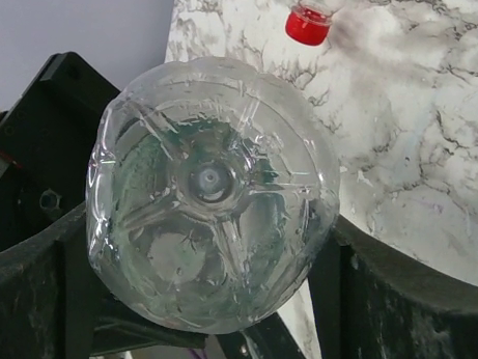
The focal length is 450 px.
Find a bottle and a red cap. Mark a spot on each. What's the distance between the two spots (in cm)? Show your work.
Bottle: pixel (214, 176), depth ≈ 11.2 cm
Red cap: pixel (308, 23), depth ≈ 32.8 cm
Gap across the image ≈ 11.7 cm
Depth gap = 32.8 - 11.2 = 21.6 cm
Straight-line distance = √(gap across the image² + depth gap²) = √(11.7² + 21.6²) = 24.6 cm
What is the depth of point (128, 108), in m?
0.113
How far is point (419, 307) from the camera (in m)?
0.060
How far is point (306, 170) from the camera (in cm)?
11.3
